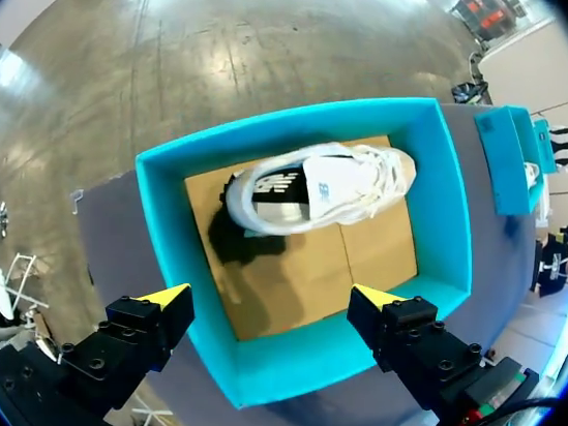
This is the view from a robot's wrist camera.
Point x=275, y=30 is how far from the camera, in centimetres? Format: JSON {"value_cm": 112}
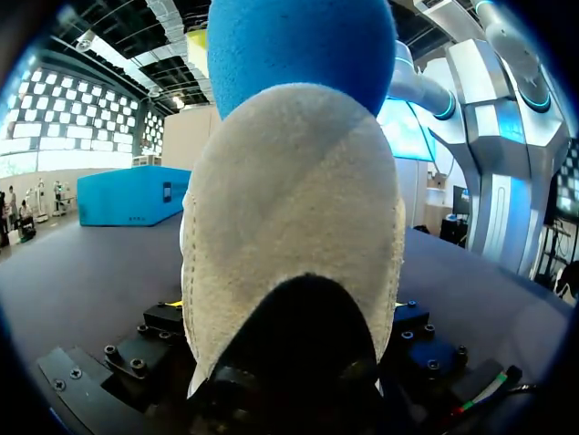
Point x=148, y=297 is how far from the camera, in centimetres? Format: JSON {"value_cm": 13}
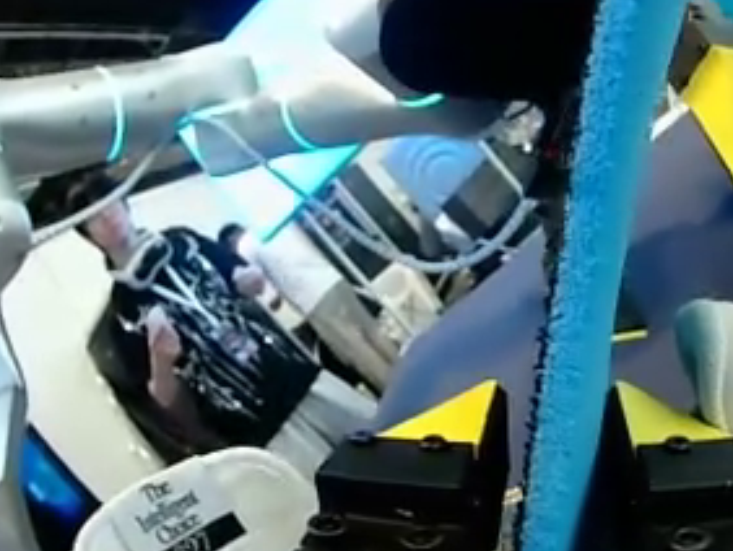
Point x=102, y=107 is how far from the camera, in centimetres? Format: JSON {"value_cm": 52}
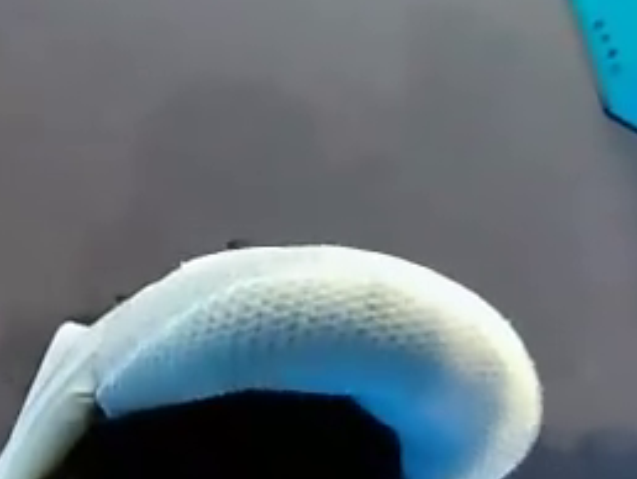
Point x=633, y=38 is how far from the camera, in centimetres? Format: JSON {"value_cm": 28}
